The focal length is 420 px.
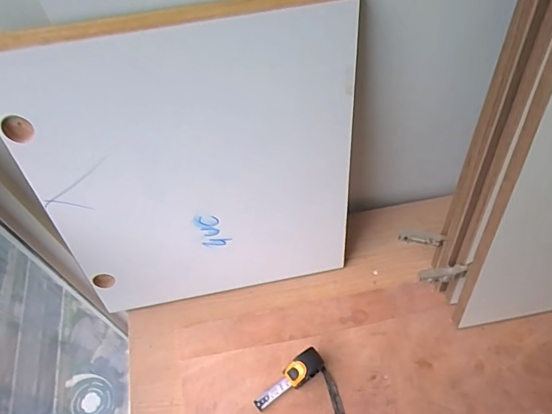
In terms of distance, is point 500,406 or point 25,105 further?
point 500,406

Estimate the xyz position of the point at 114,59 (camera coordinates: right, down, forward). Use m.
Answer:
(-0.178, -0.162, 0.473)

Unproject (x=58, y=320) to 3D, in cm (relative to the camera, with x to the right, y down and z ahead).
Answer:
(-41.7, 21.9, 79.1)

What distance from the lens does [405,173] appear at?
30.71 inches

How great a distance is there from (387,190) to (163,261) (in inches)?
16.93

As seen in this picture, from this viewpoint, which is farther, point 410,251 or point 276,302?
point 410,251

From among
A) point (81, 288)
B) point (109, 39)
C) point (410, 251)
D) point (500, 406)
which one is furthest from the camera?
point (81, 288)

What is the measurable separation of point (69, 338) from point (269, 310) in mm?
427

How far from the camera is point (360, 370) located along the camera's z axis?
666mm

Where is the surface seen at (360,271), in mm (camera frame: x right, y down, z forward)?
(156, 121, 776)

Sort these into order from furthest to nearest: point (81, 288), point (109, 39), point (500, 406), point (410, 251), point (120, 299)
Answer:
point (81, 288) → point (410, 251) → point (120, 299) → point (500, 406) → point (109, 39)

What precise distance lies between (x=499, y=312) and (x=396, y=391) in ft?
0.725

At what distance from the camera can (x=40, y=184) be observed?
20.84 inches

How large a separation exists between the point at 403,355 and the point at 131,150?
1.709 ft

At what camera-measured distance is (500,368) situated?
0.662 m

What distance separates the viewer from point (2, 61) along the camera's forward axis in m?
0.443

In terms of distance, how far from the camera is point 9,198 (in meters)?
0.676

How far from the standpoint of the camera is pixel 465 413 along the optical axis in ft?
2.052

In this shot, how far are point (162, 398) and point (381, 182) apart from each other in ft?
1.756

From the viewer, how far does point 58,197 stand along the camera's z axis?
55.3cm

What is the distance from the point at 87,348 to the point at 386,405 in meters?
0.636

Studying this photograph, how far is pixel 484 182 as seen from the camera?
567 millimetres
